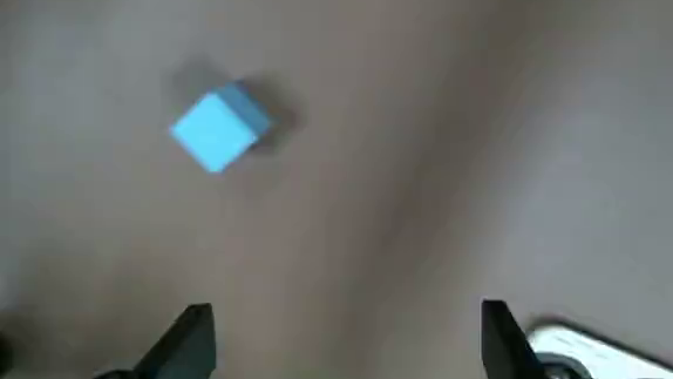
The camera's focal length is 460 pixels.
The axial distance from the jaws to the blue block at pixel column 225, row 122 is 28.3 cm.
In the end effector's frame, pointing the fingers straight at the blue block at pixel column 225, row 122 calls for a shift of 13.6 cm to the left and 4.4 cm up.
